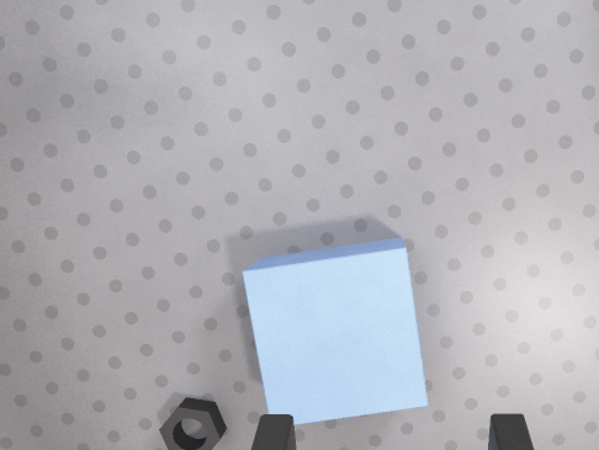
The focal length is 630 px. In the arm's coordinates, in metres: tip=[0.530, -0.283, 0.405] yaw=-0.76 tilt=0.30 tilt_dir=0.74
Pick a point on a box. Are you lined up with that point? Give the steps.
Box: pixel (337, 332)
Spot straight below the gripper: (379, 238)
Gap right in the picture ≈ -0.028 m
Gap up in the picture ≈ -0.052 m
Picture right, in the arm's axes = (cos(yaw), sin(yaw)) = (cos(-0.76), sin(-0.76)) = (0.725, -0.689)
Picture up, in the arm's axes = (-sin(yaw), cos(yaw)) = (0.689, 0.725)
Move = gap right · picture right + gap up · picture up = -0.028 · (0.725, -0.689) + (-0.052) · (0.689, 0.725) = (-0.056, -0.018) m
Target = tip + move = (0.530, -0.283) + (-0.056, -0.018) = (0.474, -0.301) m
Distance to move = √((-0.056)² + (-0.018)²) = 0.059 m
Lined up (within 0.02 m)? 0.059 ≥ 0.02, so no
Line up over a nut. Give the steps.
Nut: pixel (187, 443)
Spot straight below the gripper: (379, 238)
Gap right in the picture ≈ -0.142 m
Gap up in the picture ≈ -0.149 m
Picture right, in the arm's axes = (cos(yaw), sin(yaw)) = (cos(-0.76), sin(-0.76)) = (0.725, -0.689)
Picture up, in the arm's axes = (-sin(yaw), cos(yaw)) = (0.689, 0.725)
Move = gap right · picture right + gap up · picture up = -0.142 · (0.725, -0.689) + (-0.149) · (0.689, 0.725) = (-0.206, -0.010) m
Target = tip + move = (0.530, -0.283) + (-0.206, -0.010) = (0.324, -0.293) m
Distance to move = √((-0.206)² + (-0.010)²) = 0.206 m
Lined up before the move (within 0.02 m)? 0.206 ≥ 0.02, so no
